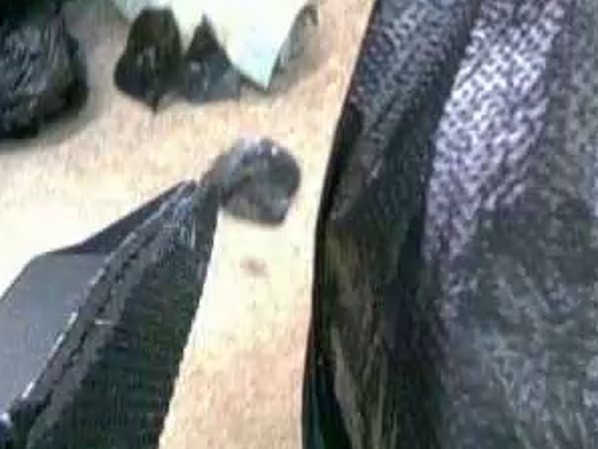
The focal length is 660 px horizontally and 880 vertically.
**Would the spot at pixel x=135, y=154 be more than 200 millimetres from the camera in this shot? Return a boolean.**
true

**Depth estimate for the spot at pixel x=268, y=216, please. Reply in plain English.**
In this image, the depth of the spot at pixel x=268, y=216 is roughly 377 millimetres.

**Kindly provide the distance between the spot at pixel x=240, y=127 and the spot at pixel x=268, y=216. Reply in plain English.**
Straight-line distance, the spot at pixel x=240, y=127 to the spot at pixel x=268, y=216: 56 millimetres.

